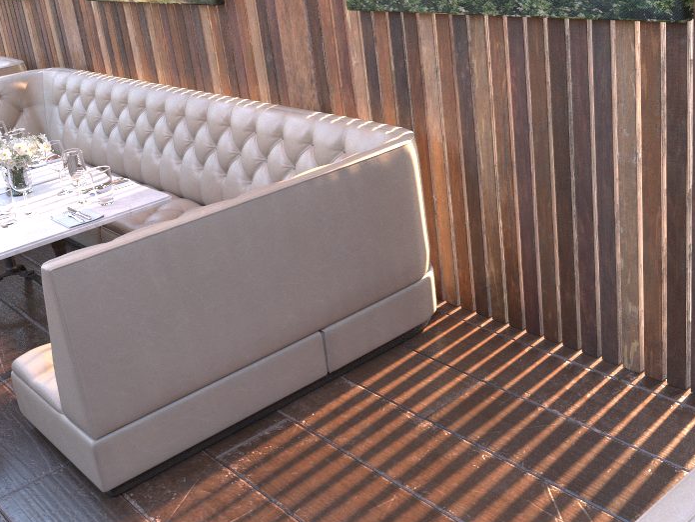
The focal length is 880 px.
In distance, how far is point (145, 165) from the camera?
17.7 feet

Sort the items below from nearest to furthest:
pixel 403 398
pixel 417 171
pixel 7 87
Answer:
1. pixel 403 398
2. pixel 417 171
3. pixel 7 87

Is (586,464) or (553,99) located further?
(553,99)

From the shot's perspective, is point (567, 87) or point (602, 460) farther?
point (567, 87)

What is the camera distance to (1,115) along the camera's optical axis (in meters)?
6.36

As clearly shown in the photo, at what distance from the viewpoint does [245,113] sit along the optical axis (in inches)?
179

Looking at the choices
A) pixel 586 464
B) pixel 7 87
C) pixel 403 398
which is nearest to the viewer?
pixel 586 464

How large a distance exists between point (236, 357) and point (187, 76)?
2.61 meters

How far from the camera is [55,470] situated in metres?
3.29

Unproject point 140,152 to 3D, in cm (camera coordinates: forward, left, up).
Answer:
(549, 127, 67)

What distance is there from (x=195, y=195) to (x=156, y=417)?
212cm

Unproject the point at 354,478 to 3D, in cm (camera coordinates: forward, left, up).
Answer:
(300, -3, -72)

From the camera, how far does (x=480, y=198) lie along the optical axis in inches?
146

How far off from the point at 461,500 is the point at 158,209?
9.17ft

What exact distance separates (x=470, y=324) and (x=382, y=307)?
18.4 inches

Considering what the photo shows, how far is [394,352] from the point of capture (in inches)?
148

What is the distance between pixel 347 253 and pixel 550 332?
0.92 meters

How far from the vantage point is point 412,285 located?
376 centimetres

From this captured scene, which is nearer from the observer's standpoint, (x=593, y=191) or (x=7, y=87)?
(x=593, y=191)

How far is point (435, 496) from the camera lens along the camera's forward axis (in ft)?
9.39

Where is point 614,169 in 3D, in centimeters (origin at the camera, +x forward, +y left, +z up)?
(311, -96, 33)

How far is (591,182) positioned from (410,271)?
0.88m

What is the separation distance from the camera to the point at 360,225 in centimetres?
348
